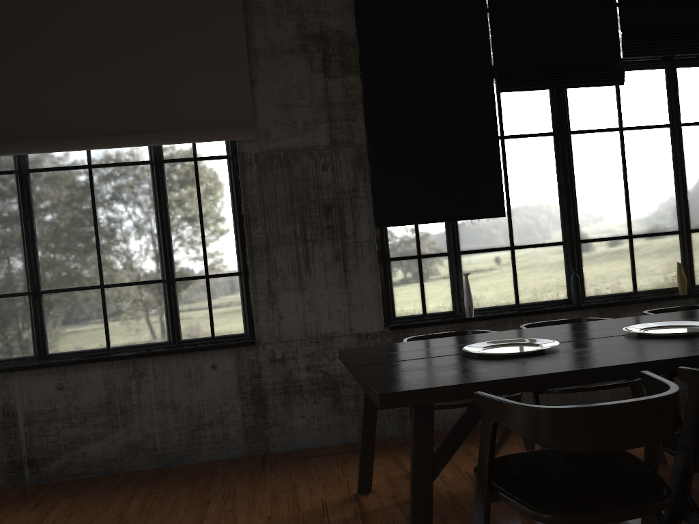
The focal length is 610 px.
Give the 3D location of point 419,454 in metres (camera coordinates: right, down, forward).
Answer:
(0.31, 0.76, 2.65)

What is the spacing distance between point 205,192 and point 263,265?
0.82 metres

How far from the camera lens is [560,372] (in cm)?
265

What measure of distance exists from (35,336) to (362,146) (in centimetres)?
325

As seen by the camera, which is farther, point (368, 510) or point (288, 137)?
point (288, 137)

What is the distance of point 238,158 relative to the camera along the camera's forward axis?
525 centimetres

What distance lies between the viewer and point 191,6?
5.15 metres

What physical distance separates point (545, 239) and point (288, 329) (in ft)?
8.39

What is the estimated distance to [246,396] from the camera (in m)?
5.27

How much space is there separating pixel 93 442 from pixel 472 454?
3.15m

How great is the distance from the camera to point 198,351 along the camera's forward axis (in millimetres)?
5171

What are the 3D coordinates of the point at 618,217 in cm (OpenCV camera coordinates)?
(257, -62, 580)

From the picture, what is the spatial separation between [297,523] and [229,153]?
10.4 feet

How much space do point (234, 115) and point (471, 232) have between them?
7.77 feet

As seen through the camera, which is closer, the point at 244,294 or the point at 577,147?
the point at 244,294

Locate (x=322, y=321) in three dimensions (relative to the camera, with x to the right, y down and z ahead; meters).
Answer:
(-0.24, 0.35, 5.35)

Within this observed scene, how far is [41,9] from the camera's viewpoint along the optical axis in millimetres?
5002

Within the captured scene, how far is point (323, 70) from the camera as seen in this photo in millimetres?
5340

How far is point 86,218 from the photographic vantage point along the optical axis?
17.1ft

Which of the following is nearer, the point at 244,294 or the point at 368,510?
the point at 368,510

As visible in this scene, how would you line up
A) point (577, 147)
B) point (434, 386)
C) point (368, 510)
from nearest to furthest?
point (434, 386)
point (368, 510)
point (577, 147)

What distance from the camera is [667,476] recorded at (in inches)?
155

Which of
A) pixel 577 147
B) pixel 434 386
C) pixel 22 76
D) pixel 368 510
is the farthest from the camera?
pixel 577 147
